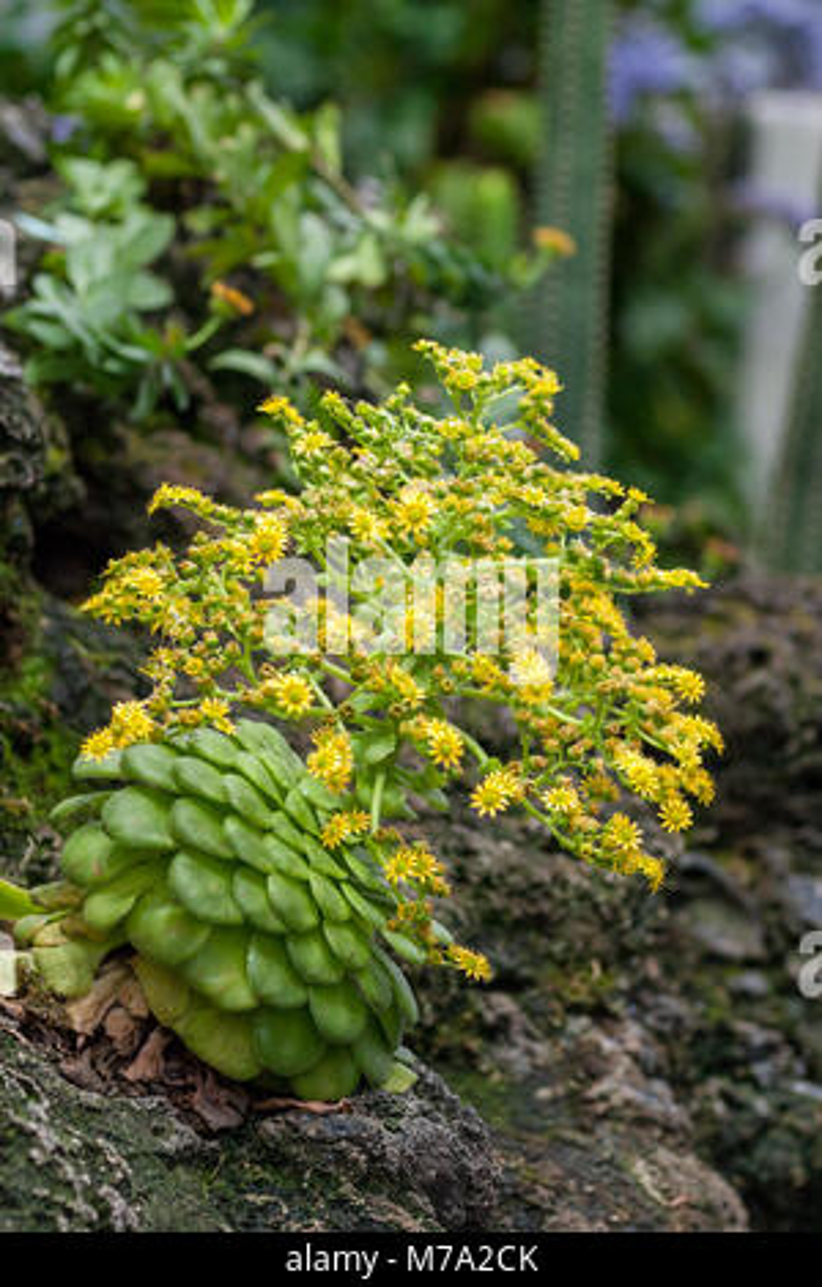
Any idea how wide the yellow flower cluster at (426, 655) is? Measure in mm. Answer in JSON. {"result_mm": 157}
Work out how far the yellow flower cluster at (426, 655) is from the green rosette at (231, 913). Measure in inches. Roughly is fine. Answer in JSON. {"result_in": 3}
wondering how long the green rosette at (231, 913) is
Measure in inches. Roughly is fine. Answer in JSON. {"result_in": 4}
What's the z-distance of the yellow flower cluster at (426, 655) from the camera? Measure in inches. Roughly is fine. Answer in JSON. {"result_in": 22}
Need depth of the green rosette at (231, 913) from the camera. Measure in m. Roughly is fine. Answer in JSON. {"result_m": 0.53}
